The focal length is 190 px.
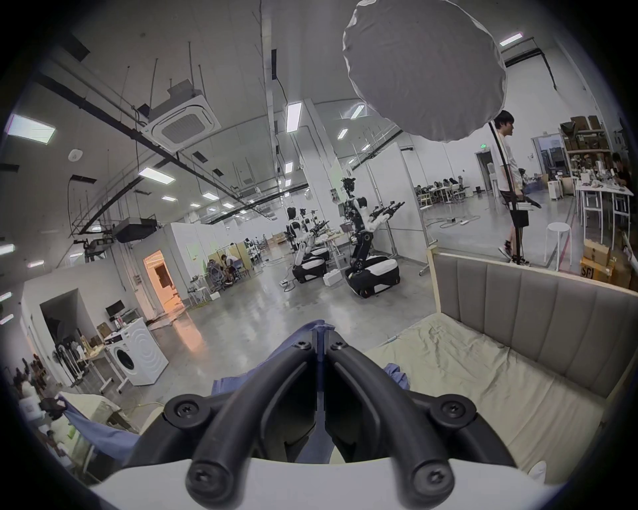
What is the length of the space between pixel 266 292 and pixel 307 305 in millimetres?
1706

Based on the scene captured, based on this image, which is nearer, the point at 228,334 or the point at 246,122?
the point at 228,334

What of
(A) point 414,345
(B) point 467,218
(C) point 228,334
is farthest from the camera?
(B) point 467,218

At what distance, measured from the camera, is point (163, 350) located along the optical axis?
2555 mm

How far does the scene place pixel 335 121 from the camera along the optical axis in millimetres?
6341

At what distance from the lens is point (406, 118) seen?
0.77 metres

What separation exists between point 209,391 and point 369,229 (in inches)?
102.19

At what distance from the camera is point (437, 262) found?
830 millimetres

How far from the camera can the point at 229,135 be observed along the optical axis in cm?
531.9

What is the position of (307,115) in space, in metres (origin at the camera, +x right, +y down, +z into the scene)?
(-0.396, -4.698, 5.223)

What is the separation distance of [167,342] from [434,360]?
4510 mm

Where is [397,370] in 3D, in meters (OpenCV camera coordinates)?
(0.331, 0.484, 0.659)

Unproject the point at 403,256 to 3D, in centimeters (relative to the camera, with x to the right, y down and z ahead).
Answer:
(146.9, 2.0, 309.4)

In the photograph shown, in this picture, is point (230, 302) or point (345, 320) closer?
point (345, 320)

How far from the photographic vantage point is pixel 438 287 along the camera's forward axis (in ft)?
2.88

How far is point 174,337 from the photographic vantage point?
9.974 ft

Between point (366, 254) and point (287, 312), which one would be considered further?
point (287, 312)

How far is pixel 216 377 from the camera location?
164.5cm

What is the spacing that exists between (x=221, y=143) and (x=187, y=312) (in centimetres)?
589.0

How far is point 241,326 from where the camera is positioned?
9.323 ft

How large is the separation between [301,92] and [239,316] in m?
6.43

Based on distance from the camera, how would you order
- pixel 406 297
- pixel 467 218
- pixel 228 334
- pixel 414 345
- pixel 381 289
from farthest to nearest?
1. pixel 467 218
2. pixel 228 334
3. pixel 381 289
4. pixel 406 297
5. pixel 414 345

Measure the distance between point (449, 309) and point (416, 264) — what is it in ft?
6.82
